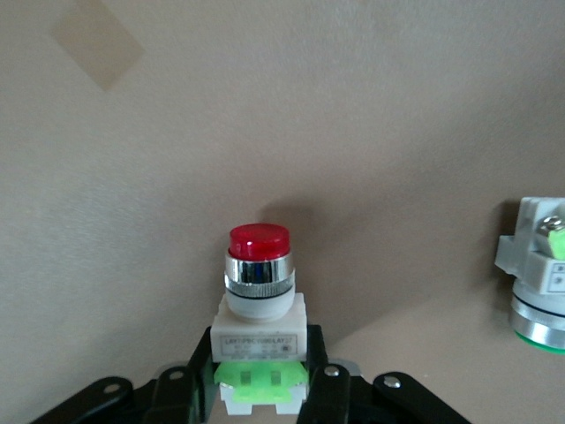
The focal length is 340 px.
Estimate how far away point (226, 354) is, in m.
0.13
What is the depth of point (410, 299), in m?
0.16
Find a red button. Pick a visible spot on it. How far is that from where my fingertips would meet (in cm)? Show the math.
Where the fingertips would meet: pixel (263, 345), depth ≈ 16.4 cm
Red button: pixel (253, 242), depth ≈ 12.5 cm
Ahead = object depth − fingertip depth = 12.5 − 16.4 = -3.9 cm
Right of the fingertips ≈ -0.1 cm
Down from the fingertips ≈ -5.3 cm
Total distance = √(ahead² + right² + down²) = √((-3.9)² + (-0.1)² + (-5.3)²) = 6.6 cm
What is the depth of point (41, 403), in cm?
17.3
